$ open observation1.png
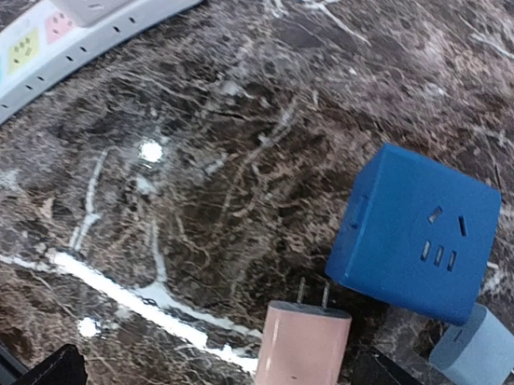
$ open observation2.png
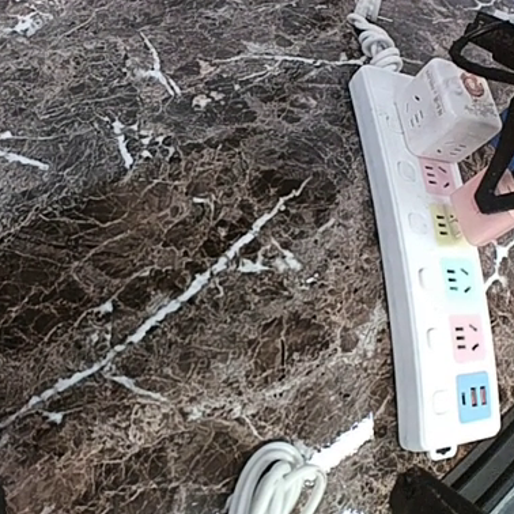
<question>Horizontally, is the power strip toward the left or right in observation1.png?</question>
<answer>left</answer>
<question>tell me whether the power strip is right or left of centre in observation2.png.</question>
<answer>right</answer>
